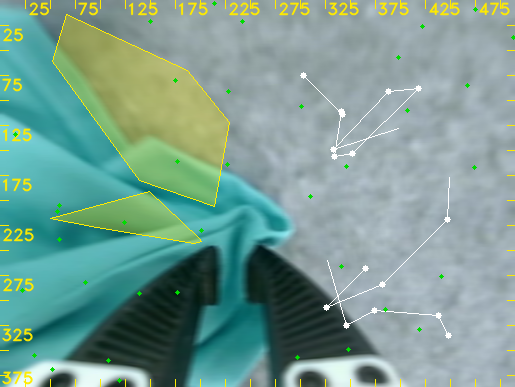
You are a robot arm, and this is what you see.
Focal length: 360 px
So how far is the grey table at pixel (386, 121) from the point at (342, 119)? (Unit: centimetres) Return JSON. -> {"estimate_cm": 1.5}
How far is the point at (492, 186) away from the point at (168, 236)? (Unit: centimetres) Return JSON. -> {"estimate_cm": 11.7}
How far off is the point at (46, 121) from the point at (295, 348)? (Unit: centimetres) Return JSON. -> {"estimate_cm": 11.6}
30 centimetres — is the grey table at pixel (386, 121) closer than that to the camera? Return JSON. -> {"estimate": true}
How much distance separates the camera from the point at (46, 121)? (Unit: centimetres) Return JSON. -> {"estimate_cm": 13.2}
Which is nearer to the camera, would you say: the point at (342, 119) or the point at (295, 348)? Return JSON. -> {"estimate": "point at (295, 348)"}
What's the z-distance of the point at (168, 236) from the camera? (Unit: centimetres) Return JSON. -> {"estimate_cm": 12.9}
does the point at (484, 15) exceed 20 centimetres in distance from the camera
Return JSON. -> {"estimate": false}
